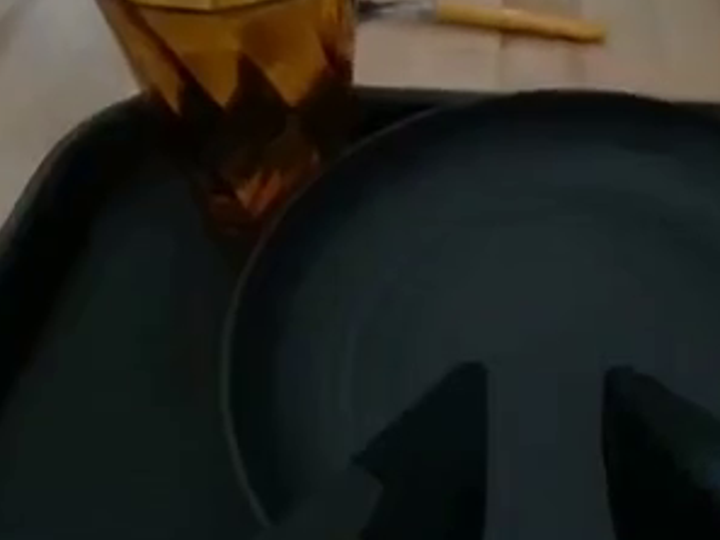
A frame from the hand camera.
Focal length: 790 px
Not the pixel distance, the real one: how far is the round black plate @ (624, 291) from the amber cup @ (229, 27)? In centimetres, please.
roughly 16.9 cm
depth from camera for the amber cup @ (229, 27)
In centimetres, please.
roughly 24.7 cm
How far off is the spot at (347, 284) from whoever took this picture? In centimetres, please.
roughly 29.7 cm
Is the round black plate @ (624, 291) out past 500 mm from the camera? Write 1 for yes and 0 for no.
0
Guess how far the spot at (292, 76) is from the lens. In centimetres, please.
roughly 26.6 cm
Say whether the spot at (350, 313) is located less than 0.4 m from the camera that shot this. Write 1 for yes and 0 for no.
1
